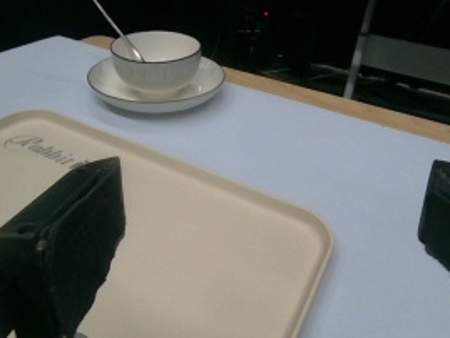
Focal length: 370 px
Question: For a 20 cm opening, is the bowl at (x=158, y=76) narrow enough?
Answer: yes

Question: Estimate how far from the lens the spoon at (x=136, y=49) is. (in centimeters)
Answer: 49.3 cm

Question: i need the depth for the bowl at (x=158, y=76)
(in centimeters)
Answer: 43.0 cm

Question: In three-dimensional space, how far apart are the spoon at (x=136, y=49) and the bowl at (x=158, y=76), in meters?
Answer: 0.092 m

